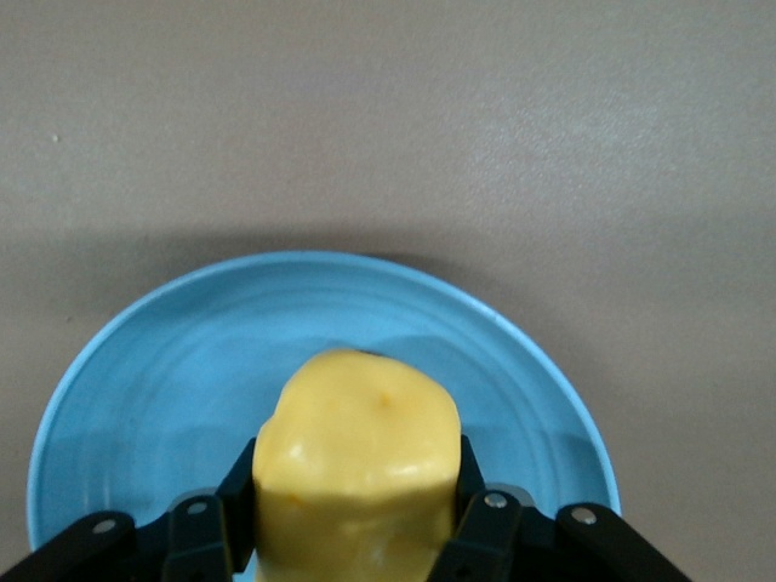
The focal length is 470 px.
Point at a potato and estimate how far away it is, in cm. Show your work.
Position in the image: (359, 466)
Edge pixels: (252, 466), (460, 466)
Span in the image = 460 - 252 = 208 px
Physical span ≈ 5.5 cm
Distance from the camera = focal length * physical span / span in the image = 470 * 5.5 / 208 = 12.4 cm
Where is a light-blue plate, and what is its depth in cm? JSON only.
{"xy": [158, 364], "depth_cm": 15.9}
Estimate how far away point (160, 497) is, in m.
0.171
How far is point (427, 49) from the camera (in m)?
0.149
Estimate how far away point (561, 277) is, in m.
0.158
